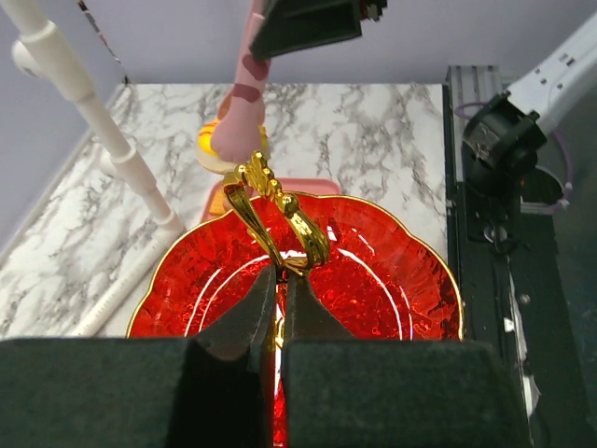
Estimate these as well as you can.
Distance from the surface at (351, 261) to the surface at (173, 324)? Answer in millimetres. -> About 105 mm
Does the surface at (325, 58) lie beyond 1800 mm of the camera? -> No
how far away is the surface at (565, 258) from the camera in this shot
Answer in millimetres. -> About 484 mm
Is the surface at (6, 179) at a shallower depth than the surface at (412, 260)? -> No
